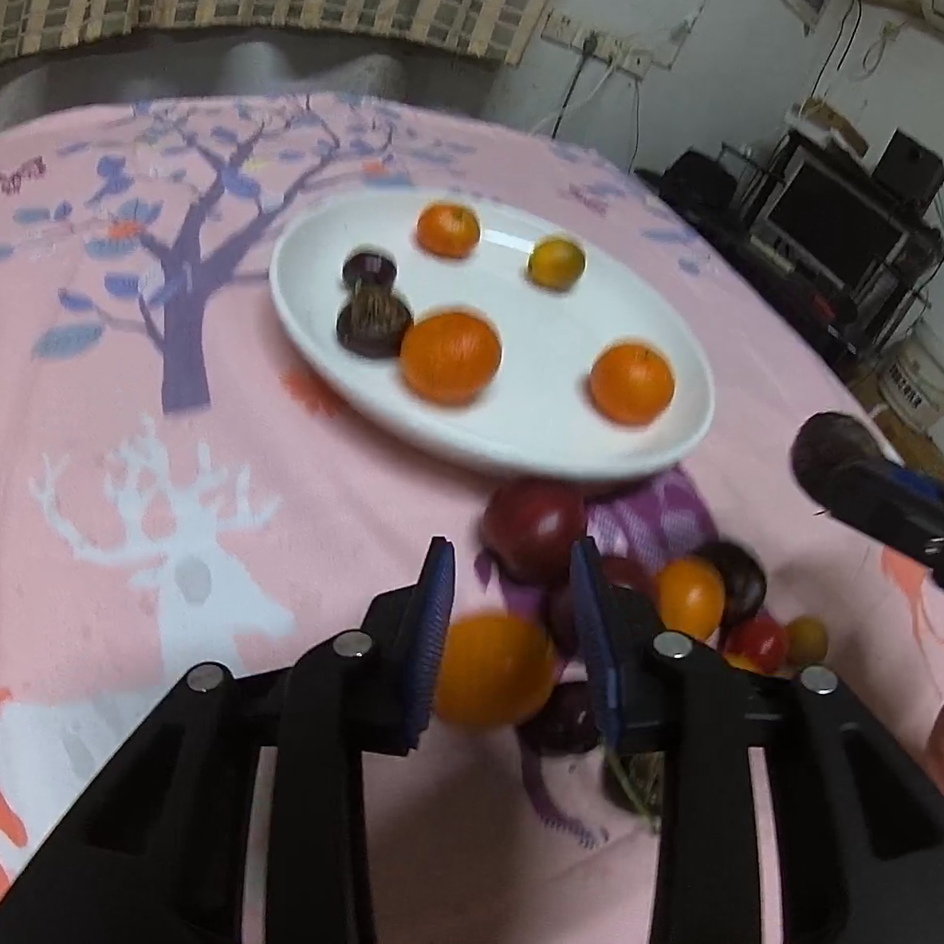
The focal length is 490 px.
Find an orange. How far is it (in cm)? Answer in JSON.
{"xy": [449, 355], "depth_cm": 19.8}
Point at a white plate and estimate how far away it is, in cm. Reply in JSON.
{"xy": [538, 423], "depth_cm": 23.5}
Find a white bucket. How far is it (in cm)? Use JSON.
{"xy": [927, 377], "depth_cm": 96.3}
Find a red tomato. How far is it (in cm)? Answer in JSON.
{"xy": [759, 639], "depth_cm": 17.0}
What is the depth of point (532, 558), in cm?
16.4
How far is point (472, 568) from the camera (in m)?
0.177
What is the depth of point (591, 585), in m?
0.100
